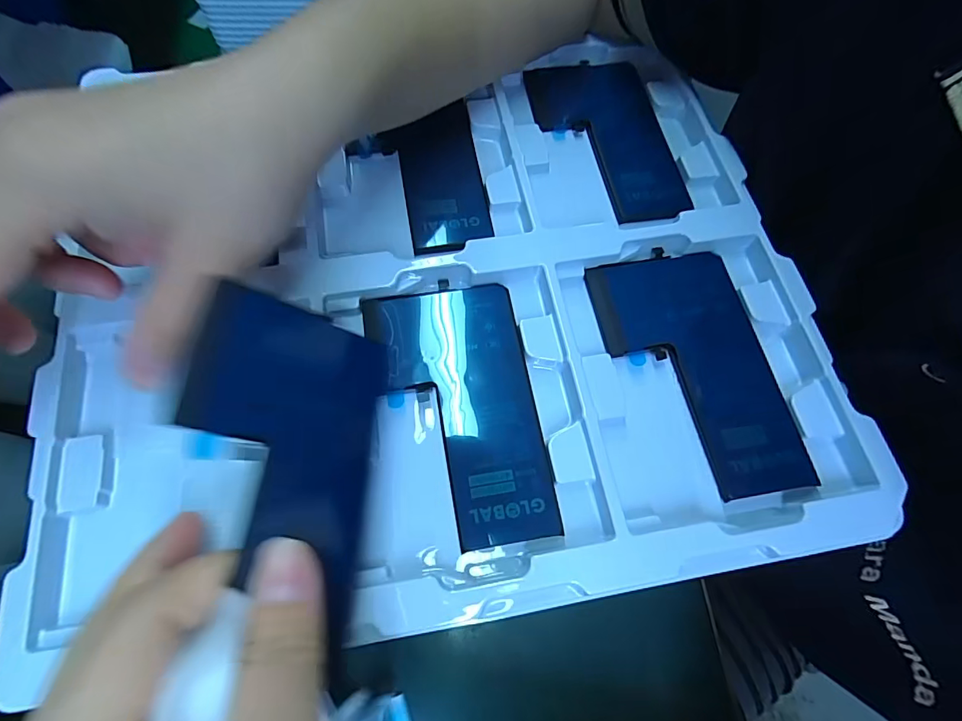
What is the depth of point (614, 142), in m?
0.25
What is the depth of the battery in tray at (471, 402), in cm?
19.3
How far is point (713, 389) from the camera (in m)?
0.20
